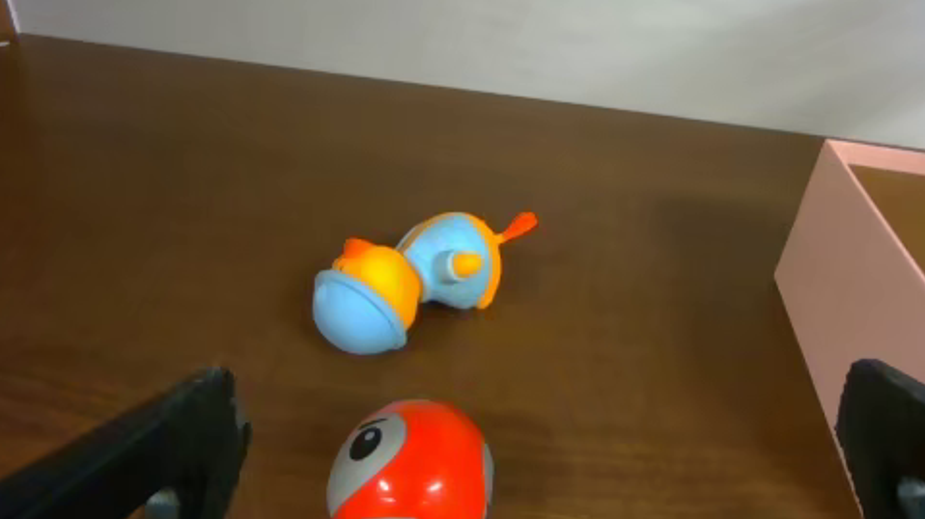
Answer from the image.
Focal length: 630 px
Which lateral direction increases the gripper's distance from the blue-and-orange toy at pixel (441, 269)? Right.
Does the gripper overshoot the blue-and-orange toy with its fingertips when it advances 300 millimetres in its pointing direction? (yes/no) Yes.
